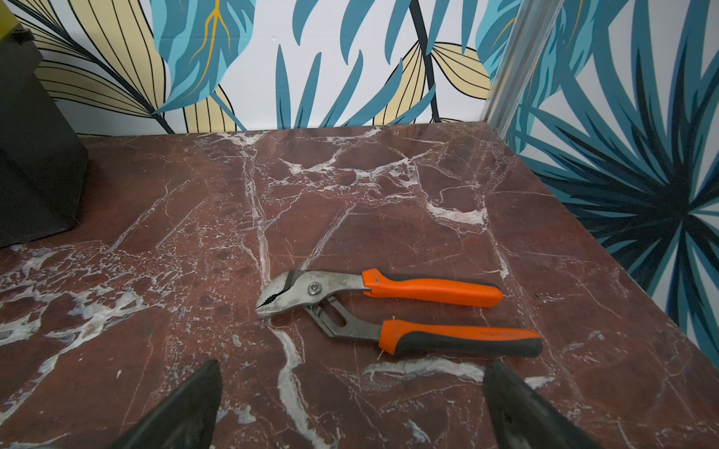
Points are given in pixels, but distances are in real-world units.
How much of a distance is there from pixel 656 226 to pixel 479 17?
0.32 meters

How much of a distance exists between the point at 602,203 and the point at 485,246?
17.2 cm

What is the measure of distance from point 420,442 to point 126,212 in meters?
0.33

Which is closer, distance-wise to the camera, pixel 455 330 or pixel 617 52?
pixel 455 330

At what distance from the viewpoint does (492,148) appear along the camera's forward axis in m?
0.38

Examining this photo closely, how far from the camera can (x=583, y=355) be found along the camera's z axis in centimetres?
20.1

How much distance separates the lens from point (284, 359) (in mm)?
186

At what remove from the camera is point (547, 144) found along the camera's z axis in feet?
1.25

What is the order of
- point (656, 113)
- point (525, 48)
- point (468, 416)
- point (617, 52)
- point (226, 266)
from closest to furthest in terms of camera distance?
1. point (468, 416)
2. point (226, 266)
3. point (656, 113)
4. point (617, 52)
5. point (525, 48)

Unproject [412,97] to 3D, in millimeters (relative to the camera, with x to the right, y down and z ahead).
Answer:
(86, -195, 431)

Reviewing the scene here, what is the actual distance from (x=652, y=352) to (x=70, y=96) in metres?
0.70

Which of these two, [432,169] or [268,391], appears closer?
[268,391]

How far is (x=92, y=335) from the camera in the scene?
188 millimetres

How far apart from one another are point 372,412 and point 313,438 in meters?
0.04

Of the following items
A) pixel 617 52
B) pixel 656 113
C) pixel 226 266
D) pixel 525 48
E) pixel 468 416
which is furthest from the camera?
pixel 525 48

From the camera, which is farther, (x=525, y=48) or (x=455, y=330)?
(x=525, y=48)

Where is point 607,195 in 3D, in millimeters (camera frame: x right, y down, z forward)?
(281, -31, 308)

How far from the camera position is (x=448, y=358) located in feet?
0.64

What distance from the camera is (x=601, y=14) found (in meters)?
0.30

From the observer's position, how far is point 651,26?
10.09 inches

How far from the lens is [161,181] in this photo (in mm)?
303

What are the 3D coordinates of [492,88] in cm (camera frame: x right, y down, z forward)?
(21.8, -20.9, 43.9)

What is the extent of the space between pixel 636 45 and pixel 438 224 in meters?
0.25
